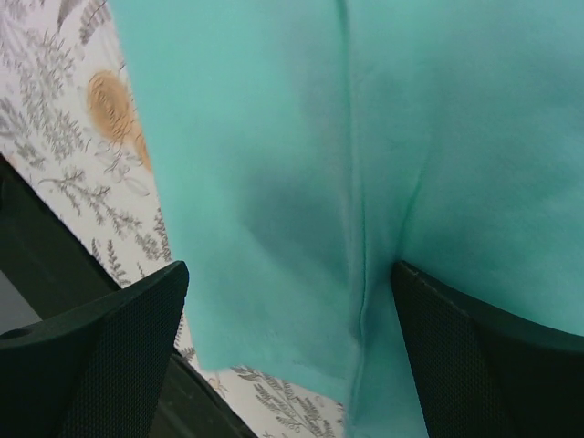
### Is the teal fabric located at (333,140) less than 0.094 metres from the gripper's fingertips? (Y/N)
Y.

